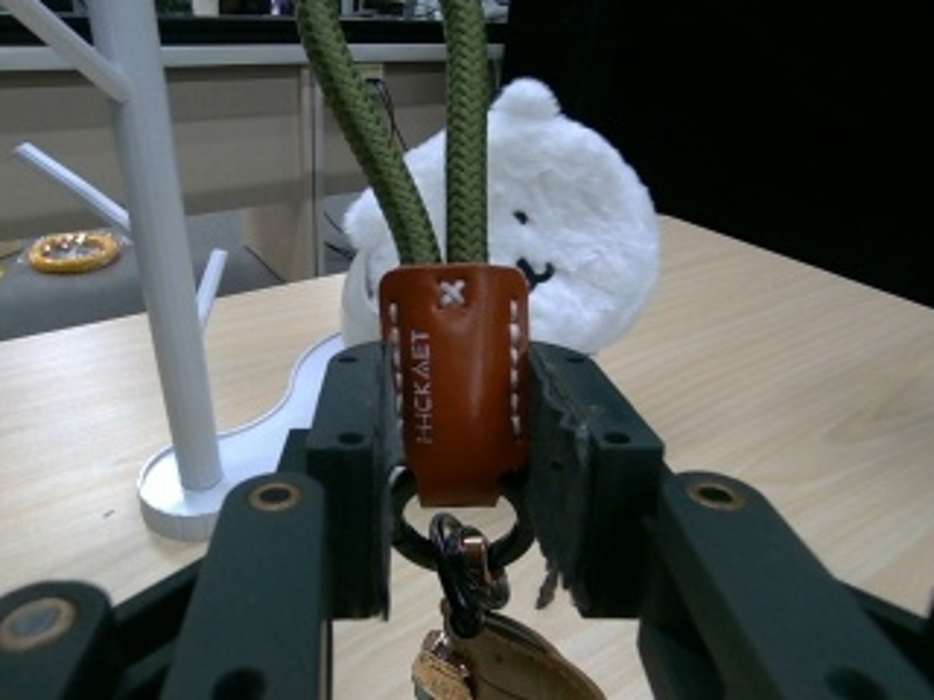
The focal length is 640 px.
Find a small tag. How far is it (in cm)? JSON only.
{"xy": [453, 328], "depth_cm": 9.7}
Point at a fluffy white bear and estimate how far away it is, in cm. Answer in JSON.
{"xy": [570, 208], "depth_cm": 30.2}
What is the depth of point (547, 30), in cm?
137.4
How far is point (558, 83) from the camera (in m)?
1.41
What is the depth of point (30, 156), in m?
0.23
